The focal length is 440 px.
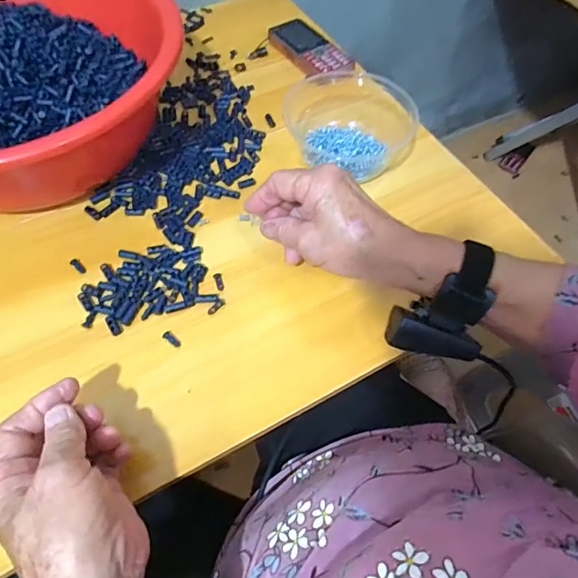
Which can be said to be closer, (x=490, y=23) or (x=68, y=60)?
(x=68, y=60)

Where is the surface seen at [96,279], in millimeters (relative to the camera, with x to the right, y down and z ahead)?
(-178, -9, 405)

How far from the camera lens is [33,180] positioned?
0.40m

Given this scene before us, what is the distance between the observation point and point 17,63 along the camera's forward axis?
486 mm

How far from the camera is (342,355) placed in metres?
0.39

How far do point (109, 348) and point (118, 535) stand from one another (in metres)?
0.17

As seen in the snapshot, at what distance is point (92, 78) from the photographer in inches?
19.20

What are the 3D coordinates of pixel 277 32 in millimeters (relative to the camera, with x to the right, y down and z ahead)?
(-16, -356, 609)

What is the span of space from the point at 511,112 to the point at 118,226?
44.66 inches

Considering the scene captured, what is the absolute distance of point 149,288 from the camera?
1.319 feet

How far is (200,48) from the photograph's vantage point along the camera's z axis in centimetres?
60.7

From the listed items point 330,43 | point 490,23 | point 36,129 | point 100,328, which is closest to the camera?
point 100,328

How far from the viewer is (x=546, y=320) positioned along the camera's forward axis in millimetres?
293

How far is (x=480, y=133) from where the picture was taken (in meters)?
1.22

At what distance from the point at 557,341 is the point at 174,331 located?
0.962 ft

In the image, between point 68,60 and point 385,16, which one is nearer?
point 68,60

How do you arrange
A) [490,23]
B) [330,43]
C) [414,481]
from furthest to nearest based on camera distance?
[490,23] → [330,43] → [414,481]

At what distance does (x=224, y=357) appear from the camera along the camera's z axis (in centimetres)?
37.9

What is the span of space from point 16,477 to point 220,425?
5.64 inches

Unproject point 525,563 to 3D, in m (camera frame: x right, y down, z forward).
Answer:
(0.112, 0.130, 0.208)

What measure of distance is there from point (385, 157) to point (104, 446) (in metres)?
0.39

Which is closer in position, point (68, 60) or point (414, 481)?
point (414, 481)

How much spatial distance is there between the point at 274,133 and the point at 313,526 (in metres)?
0.41
